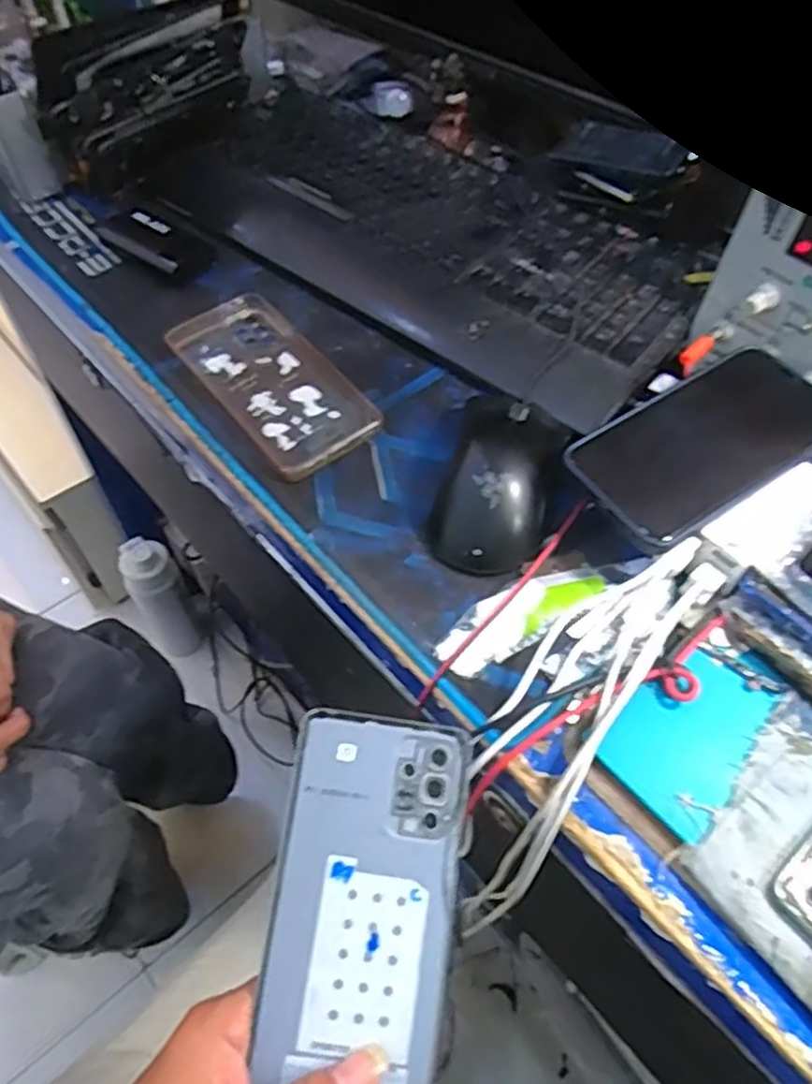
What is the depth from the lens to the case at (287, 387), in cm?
49.1
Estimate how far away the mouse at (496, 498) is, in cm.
42.5
